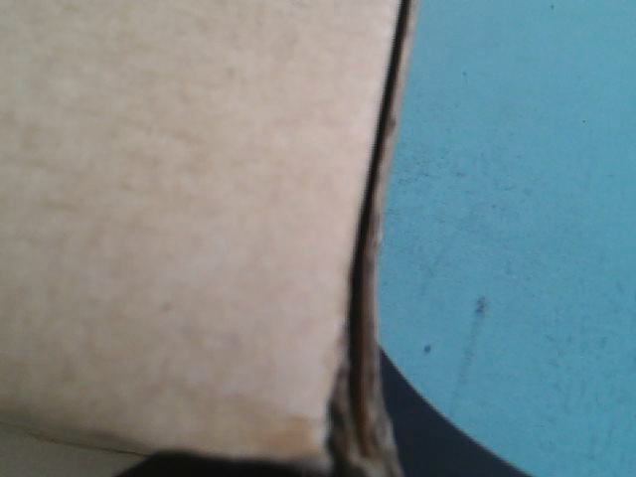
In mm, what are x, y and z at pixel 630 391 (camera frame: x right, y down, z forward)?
(162, 91, 256)

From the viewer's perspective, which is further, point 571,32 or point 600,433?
point 571,32

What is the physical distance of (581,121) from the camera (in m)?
0.311

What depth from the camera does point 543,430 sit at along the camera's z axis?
244 millimetres

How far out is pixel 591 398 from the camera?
0.828 ft

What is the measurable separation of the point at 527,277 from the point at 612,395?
7.1 cm

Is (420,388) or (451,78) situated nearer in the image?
(420,388)

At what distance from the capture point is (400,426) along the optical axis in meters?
0.072

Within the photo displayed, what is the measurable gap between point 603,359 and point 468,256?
0.282 ft

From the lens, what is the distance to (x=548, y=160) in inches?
11.73

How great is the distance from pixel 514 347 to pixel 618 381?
57mm

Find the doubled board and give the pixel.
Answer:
(179, 199)

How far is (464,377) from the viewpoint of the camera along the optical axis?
249 mm

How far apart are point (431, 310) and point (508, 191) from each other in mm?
87

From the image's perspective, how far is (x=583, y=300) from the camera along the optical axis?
0.270 metres

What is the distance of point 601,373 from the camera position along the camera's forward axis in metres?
0.257

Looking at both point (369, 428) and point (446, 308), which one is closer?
point (369, 428)

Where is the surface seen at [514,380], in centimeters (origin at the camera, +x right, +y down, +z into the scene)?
(10.0, 8.4, 25.1)
